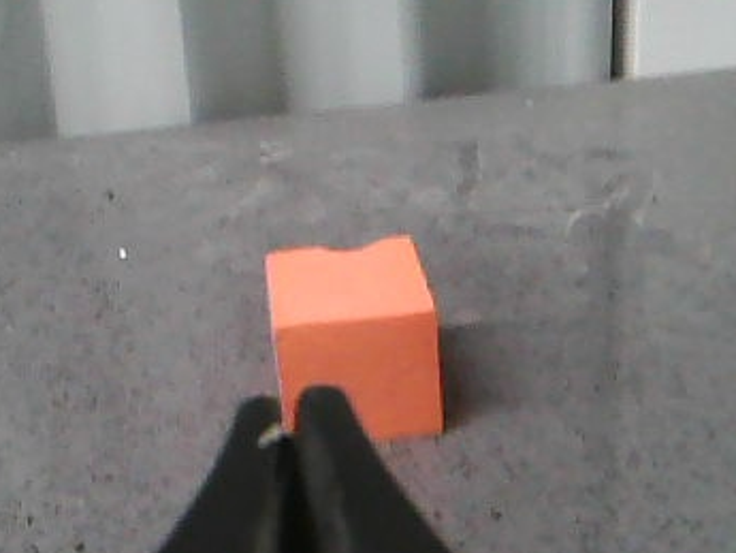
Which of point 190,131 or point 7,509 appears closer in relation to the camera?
point 7,509

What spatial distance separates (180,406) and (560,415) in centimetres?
15.6

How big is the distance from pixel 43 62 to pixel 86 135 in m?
0.059

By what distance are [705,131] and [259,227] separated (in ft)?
0.888

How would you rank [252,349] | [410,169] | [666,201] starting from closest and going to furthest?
[252,349] < [666,201] < [410,169]

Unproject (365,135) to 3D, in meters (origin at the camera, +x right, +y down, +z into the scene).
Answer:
(-0.001, -0.092, 0.680)

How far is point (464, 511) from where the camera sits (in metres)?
0.376

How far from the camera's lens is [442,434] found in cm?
41.1

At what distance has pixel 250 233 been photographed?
57.3cm

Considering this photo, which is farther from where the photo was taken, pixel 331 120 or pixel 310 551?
pixel 331 120

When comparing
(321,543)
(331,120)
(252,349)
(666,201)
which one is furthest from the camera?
(331,120)

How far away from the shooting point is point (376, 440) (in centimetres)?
41.2

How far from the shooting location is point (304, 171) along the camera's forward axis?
0.639 meters

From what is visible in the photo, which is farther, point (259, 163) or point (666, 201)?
point (259, 163)

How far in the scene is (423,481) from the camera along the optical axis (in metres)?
0.390

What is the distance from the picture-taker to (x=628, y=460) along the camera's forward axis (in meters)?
0.392

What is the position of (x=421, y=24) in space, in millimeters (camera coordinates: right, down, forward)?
(37, -171, 703)

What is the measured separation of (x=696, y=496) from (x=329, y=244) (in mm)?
241

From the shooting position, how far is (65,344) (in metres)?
0.495

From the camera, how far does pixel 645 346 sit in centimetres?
45.0

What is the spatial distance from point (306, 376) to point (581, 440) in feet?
0.345

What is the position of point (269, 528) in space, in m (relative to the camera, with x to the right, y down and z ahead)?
(-0.008, 0.020, 0.086)

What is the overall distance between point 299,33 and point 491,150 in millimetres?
167
